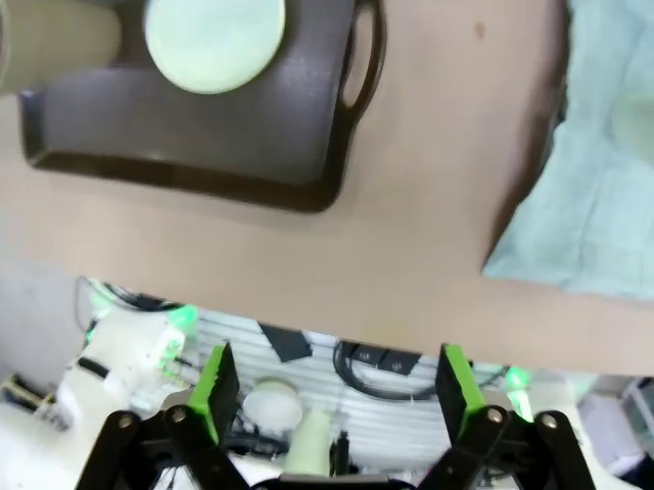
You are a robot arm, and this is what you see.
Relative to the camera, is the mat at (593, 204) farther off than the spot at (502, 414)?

Yes.

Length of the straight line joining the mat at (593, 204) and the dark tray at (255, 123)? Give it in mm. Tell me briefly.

Best guess: 351mm.

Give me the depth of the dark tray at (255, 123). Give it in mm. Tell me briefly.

About 323mm from the camera.

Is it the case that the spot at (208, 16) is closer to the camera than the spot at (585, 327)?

Yes.

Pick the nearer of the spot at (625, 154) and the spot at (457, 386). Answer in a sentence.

That would be the spot at (457, 386).

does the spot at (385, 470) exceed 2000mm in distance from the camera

No.

